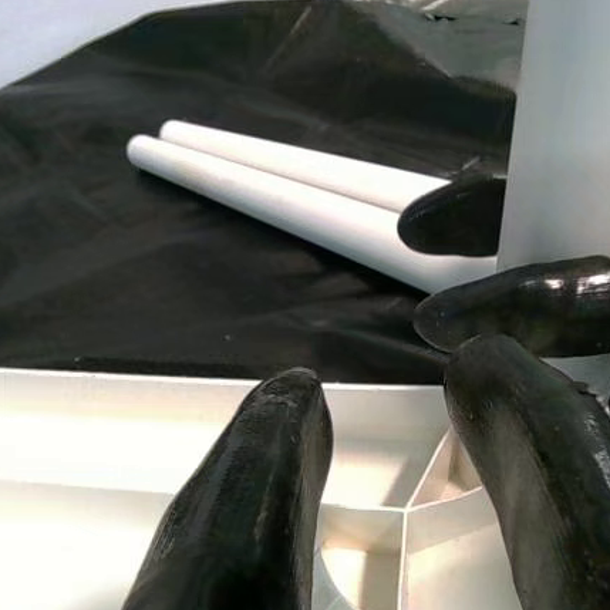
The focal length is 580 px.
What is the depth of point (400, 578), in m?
0.17
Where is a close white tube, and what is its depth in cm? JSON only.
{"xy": [357, 231], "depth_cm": 29.3}
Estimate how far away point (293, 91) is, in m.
0.44
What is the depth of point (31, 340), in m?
0.27
